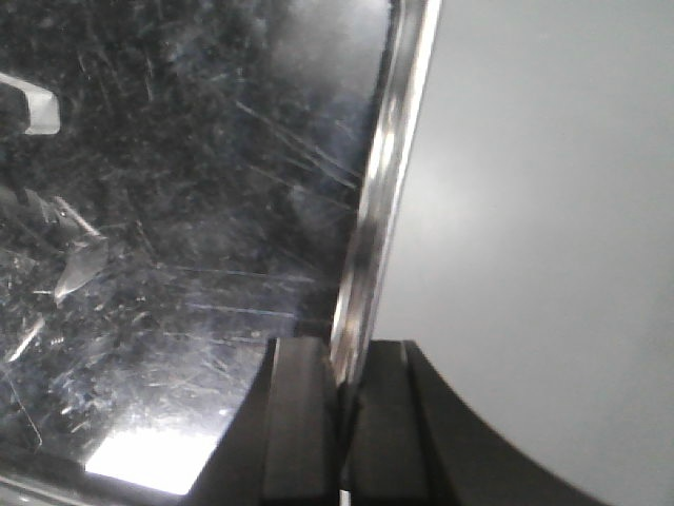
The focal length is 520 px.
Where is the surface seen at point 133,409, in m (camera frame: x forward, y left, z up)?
(0.177, 0.069, -0.059)

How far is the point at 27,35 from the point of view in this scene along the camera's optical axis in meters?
0.149

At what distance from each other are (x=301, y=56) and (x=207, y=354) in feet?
0.324

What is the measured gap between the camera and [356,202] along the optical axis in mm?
159

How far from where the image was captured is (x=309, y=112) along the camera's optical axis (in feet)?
0.506

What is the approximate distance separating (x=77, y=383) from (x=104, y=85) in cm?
9.8

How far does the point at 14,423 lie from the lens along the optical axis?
17.9cm

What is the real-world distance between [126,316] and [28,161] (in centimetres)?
5.5

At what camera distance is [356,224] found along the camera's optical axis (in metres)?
0.161

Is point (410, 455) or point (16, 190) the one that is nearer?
point (410, 455)

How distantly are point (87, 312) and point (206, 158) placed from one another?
0.213 ft

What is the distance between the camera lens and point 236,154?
15.6 cm

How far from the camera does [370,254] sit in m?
0.163

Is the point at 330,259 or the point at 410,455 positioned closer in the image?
the point at 410,455

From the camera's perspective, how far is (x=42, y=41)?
0.490 ft

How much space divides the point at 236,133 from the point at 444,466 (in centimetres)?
11.4

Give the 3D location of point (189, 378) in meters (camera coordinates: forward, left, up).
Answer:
(0.173, 0.049, -0.048)

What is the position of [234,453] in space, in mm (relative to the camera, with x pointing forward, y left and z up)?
(77, 15, -33)

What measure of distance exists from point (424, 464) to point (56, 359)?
0.143 m

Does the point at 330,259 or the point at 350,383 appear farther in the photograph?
the point at 330,259

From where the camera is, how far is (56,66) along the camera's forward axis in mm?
151
